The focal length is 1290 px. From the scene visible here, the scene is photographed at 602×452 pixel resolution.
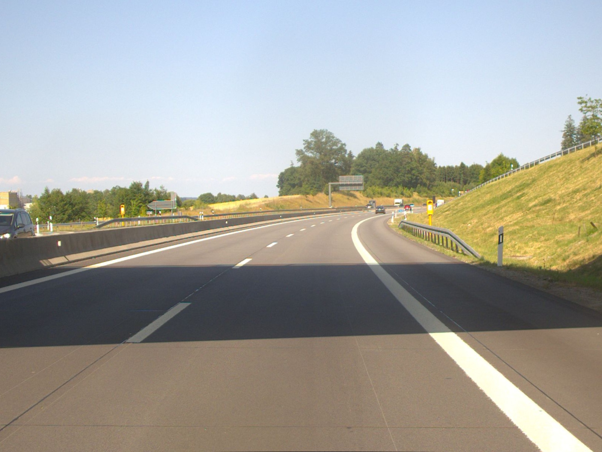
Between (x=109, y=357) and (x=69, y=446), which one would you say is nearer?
(x=69, y=446)

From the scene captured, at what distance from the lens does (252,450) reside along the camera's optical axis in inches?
321

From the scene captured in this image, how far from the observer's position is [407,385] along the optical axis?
11.3 meters

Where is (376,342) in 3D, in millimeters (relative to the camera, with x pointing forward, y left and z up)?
(14785, -872, -1322)

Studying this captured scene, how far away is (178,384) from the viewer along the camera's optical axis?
11206 millimetres

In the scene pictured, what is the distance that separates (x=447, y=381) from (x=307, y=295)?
10.9 m

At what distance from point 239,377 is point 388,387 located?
1.42 meters

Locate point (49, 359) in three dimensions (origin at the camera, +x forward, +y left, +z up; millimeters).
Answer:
(12932, 2521, -1325)

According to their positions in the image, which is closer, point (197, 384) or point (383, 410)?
point (383, 410)

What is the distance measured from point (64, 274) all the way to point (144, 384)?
17.9m

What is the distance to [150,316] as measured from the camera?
17856 millimetres

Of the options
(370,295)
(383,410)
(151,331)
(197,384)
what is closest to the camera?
(383,410)

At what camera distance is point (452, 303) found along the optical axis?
2057 centimetres

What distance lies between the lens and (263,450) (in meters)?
8.14

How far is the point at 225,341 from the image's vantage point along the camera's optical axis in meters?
14.8

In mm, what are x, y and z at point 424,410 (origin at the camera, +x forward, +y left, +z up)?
(9814, -942, -1391)

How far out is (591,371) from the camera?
40.3ft

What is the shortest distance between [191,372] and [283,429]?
10.6 ft

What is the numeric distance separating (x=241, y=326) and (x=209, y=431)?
7.93 metres

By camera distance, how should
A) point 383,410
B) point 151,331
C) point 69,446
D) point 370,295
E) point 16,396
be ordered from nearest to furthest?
point 69,446, point 383,410, point 16,396, point 151,331, point 370,295

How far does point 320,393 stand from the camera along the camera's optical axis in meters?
10.6

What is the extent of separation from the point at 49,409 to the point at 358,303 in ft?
37.1

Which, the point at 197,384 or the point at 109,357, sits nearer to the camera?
the point at 197,384
